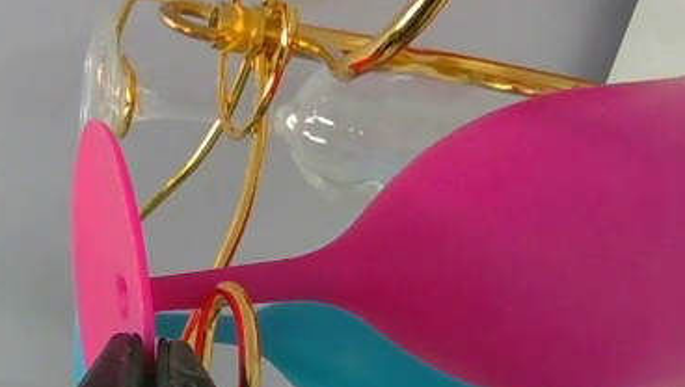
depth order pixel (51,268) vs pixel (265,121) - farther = pixel (51,268)
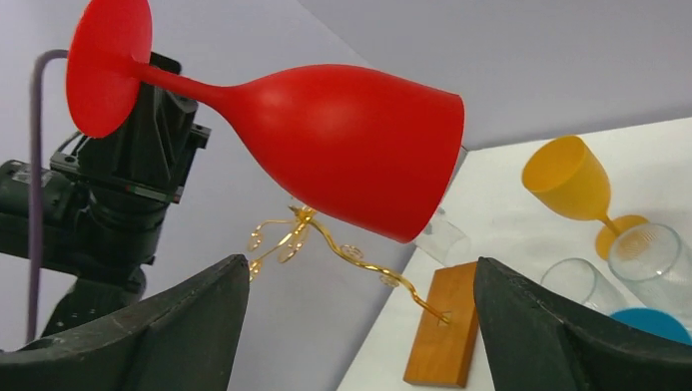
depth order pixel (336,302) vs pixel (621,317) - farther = pixel (336,302)
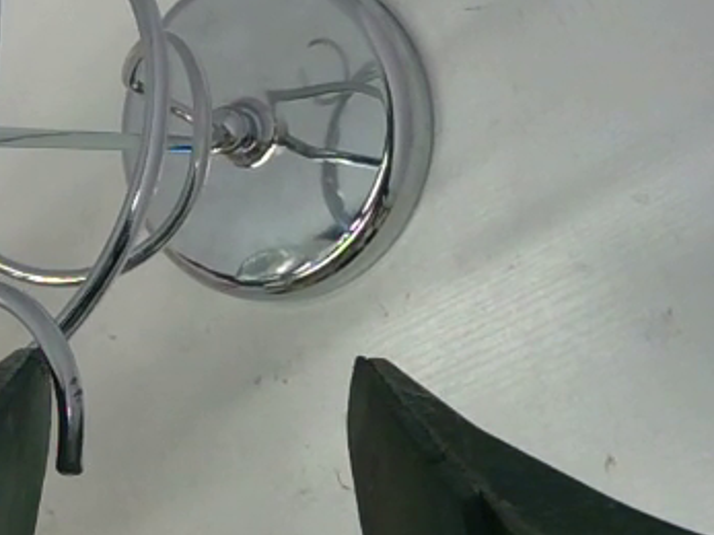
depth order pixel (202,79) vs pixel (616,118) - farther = pixel (202,79)
